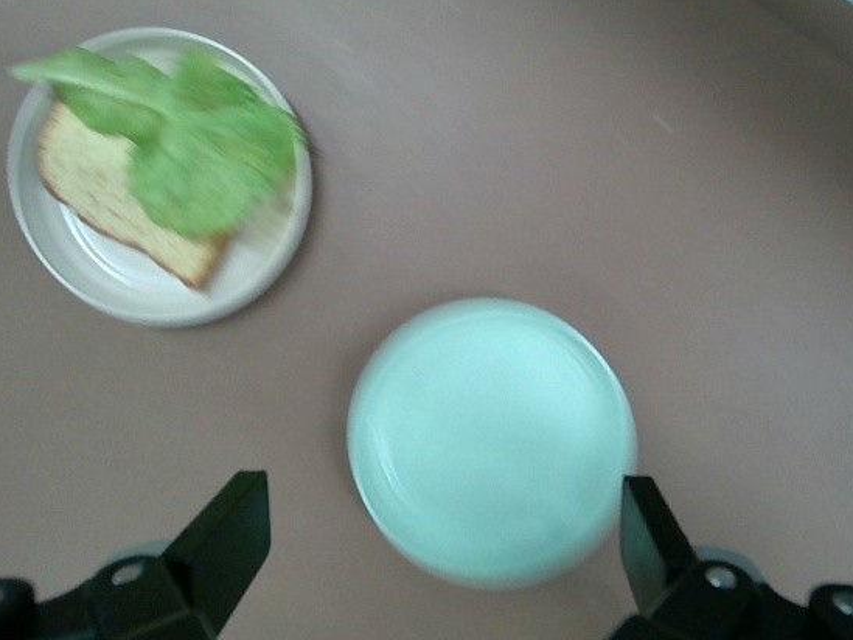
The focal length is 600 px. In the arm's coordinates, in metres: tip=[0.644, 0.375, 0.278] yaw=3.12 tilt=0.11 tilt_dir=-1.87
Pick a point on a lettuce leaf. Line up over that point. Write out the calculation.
Lettuce leaf: at (215, 149)
Spot straight below the gripper: (461, 347)
Error right in the picture ≈ -0.161 m
Error up in the picture ≈ 0.140 m
Picture right, in the arm's axes = (cos(yaw), sin(yaw)) = (cos(3.12), sin(3.12)) = (-1.000, 0.022)
Picture up, in the arm's axes = (-sin(yaw), cos(yaw)) = (-0.022, -1.000)
Move = error right × picture right + error up × picture up = -0.161 × (-1.000, 0.022) + 0.140 × (-0.022, -1.000) = (0.158, -0.144) m
Goal = tip + move = (0.644, 0.375) + (0.158, -0.144) = (0.802, 0.231) m
Distance to move = √(0.158² + (-0.144)²) = 0.214 m
Lined up to begin with (within 0.02 m)? 0.214 ≥ 0.02, so no
